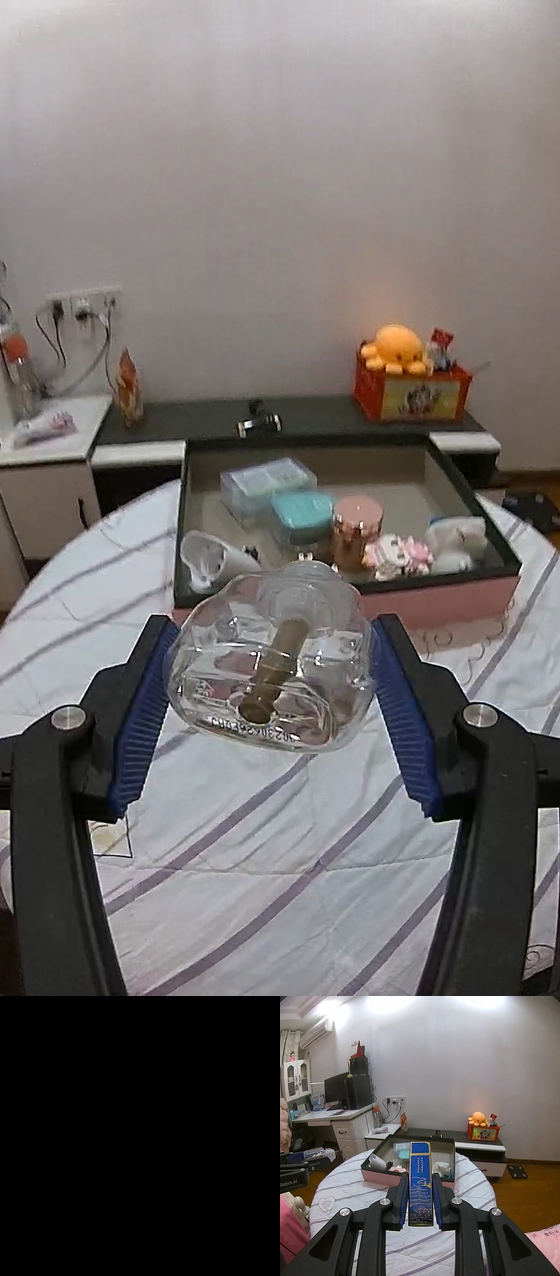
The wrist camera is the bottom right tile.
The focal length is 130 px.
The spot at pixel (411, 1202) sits 91 mm from the camera.
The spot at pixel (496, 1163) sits 1143 mm from the camera.
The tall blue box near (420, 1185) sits 98 mm from the camera.
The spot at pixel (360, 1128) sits 1290 mm from the camera.
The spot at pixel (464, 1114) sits 1426 mm from the camera.
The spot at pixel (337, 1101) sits 1656 mm from the camera.
